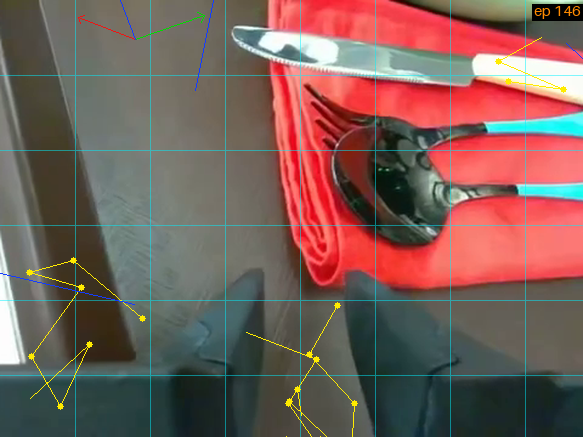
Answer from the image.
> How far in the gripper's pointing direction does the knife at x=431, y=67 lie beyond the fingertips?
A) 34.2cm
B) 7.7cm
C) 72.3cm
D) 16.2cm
B
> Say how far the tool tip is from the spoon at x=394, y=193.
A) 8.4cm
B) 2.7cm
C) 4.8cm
C
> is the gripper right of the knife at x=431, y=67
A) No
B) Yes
A
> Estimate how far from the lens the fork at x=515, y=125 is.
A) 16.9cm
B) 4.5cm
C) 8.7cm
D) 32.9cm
A
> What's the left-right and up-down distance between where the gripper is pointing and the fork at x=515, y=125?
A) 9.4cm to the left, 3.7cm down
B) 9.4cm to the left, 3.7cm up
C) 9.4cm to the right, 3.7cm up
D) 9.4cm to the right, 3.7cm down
C
